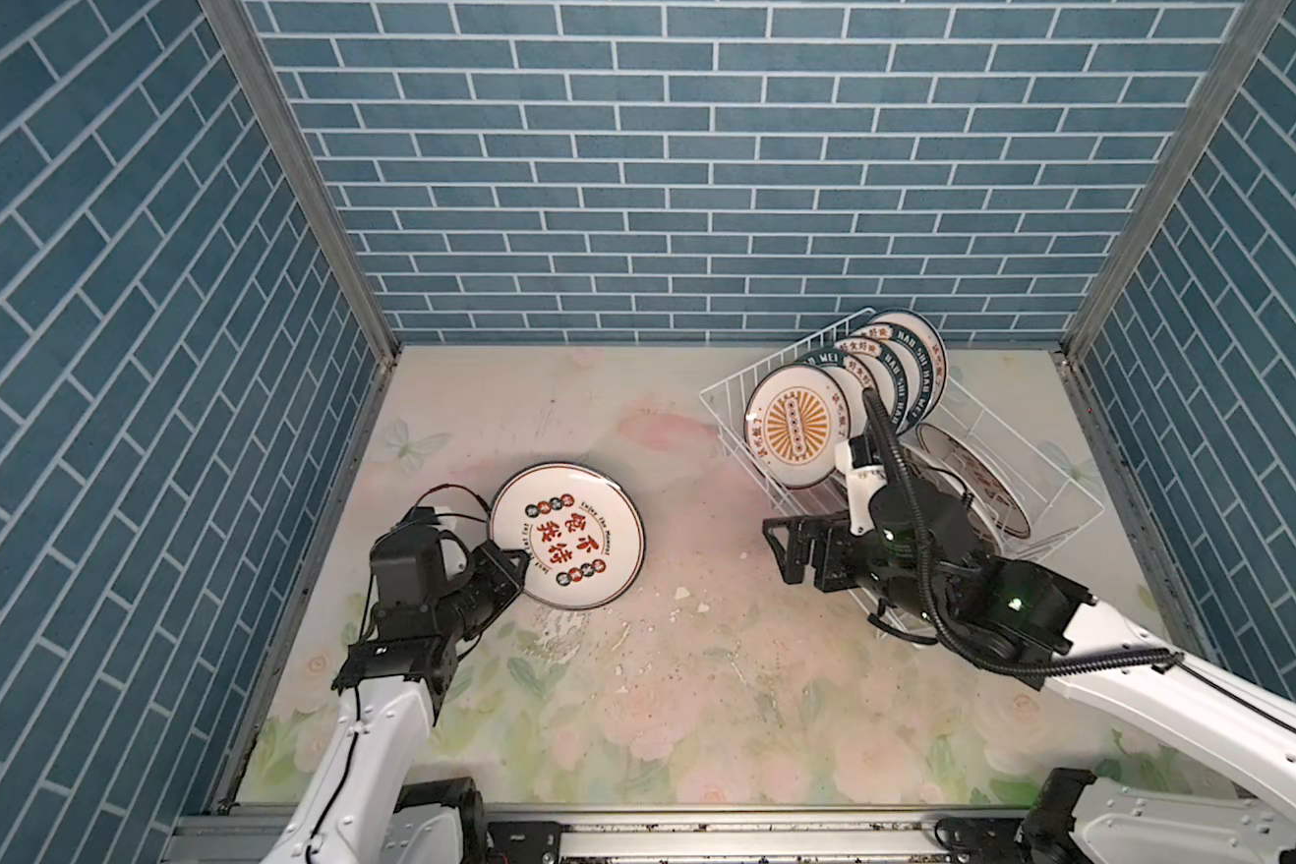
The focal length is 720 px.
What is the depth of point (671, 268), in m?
1.145
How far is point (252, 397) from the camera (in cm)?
90.1
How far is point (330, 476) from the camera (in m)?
1.111
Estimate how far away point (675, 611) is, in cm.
93.5
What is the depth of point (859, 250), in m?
1.123
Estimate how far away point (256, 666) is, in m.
0.923
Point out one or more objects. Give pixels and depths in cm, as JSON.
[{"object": "red rim small plate", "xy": [936, 347], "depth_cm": 103.0}]
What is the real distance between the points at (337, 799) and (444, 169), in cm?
80.8
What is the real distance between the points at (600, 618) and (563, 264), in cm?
55.0
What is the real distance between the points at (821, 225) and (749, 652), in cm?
61.8
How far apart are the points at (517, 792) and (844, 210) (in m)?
0.867
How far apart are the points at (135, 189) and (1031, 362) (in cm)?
124.3
